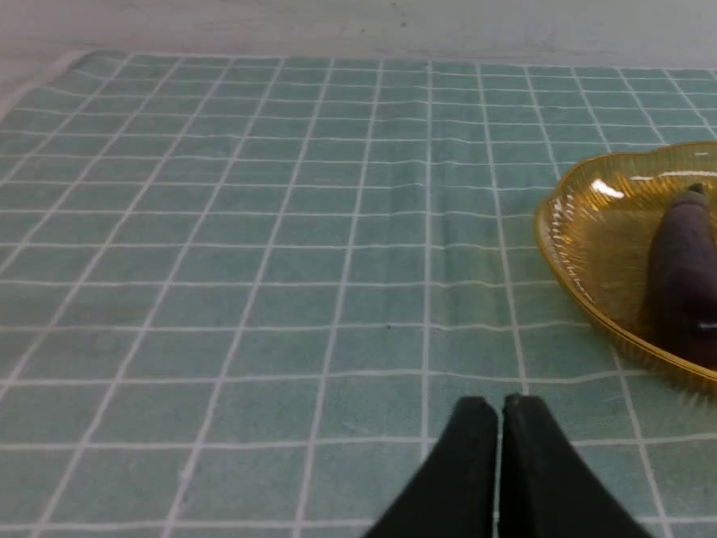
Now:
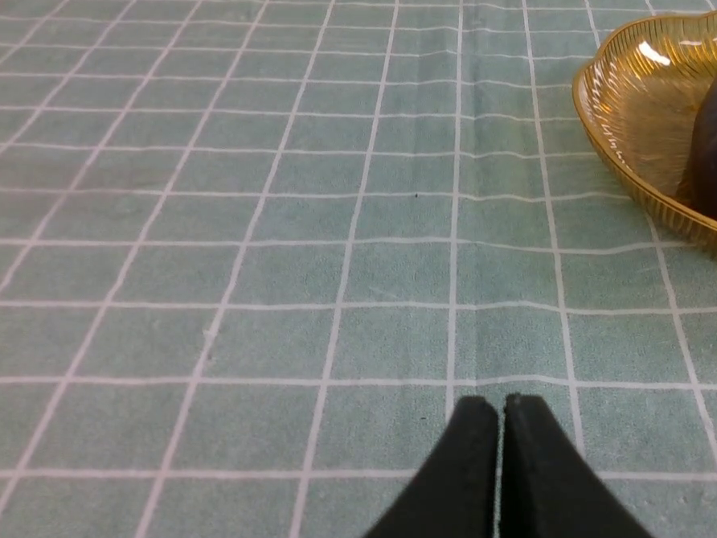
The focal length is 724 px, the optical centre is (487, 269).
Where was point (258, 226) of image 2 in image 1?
[234, 361]
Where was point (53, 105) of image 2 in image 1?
[34, 241]
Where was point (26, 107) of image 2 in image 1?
[8, 243]
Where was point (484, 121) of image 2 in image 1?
[452, 251]
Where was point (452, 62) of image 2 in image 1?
[422, 194]
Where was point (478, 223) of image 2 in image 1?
[448, 354]
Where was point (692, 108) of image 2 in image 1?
[647, 237]
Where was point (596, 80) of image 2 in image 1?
[556, 214]
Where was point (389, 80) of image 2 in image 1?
[362, 212]
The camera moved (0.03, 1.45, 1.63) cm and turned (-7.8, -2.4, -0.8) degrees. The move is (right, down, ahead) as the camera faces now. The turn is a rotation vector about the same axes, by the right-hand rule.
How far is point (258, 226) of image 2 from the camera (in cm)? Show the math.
In image 1: (234, 361)
Lens distortion: small
Without the rotation = (234, 361) rotated by (7.8, 2.4, 0.8) degrees = (269, 258)
Shift in y = 258 - 226 = 32 px
Pixels from centre = 258 - 269 = -11 px
Depth = (focal length * move down - pixels from centre * move ahead) / shift = (724 * 1.45 - (-11) * 1.63) / 32 = (1049.8 - (-17.93)) / 32 = 1067.73 / 32 = 33.4 cm
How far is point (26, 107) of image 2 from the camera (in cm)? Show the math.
In image 1: (8, 243)
Lens distortion: small
Without the rotation = (8, 243) rotated by (7.8, 2.4, 0.8) degrees = (45, 139)
Shift in y = 139 - 107 = 32 px
Pixels from centre = 139 - 269 = -130 px
Depth = (focal length * move down - pixels from centre * move ahead) / shift = (724 * 1.45 - (-130) * 1.63) / 32 = (1049.8 - (-211.9)) / 32 = 1261.7 / 32 = 39.4 cm
